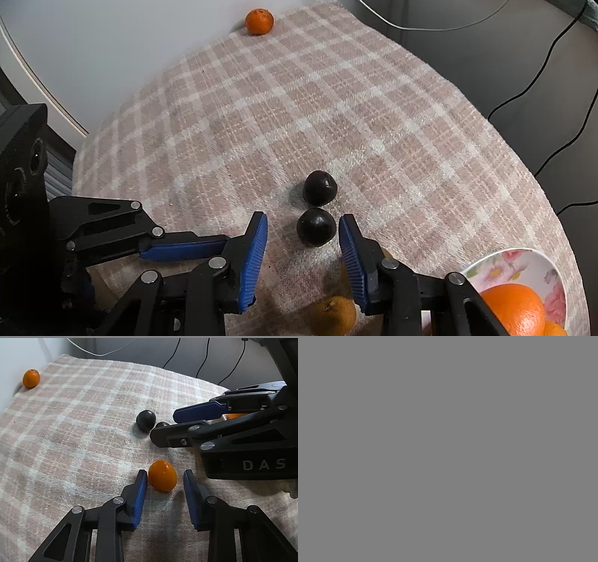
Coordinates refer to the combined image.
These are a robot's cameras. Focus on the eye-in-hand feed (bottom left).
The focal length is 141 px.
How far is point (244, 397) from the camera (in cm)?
11.2
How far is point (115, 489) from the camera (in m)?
0.11
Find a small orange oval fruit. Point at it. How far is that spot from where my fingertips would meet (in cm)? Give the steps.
Where the fingertips would meet: pixel (165, 474), depth ≈ 13.1 cm
Small orange oval fruit: pixel (162, 475), depth ≈ 11.4 cm
Forward = object depth − fingertip depth = 11.4 − 13.1 = -1.7 cm
Right of the fingertips ≈ -0.2 cm
Down from the fingertips ≈ -0.3 cm
Straight-line distance = √(forward² + right² + down²) = √((-1.7)² + (-0.2)² + (-0.3)²) = 1.7 cm
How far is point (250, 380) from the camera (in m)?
0.42
